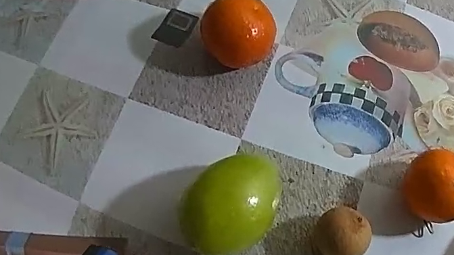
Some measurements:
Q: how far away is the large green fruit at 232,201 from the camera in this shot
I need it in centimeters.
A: approx. 16.3cm
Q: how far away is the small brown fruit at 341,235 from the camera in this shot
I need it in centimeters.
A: approx. 17.4cm
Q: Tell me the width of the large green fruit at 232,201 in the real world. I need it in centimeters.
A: approx. 4.5cm
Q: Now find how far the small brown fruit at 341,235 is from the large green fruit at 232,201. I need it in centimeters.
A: approx. 4.9cm
